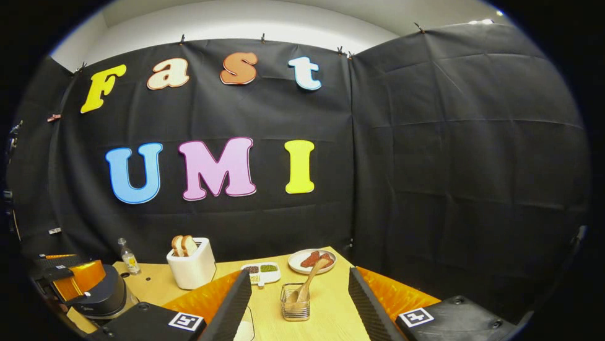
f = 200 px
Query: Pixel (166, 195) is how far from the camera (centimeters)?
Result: 74.2 cm
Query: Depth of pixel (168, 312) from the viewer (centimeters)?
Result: 5.3 cm
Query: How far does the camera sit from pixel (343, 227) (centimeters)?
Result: 111.3 cm
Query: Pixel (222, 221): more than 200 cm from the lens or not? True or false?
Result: false
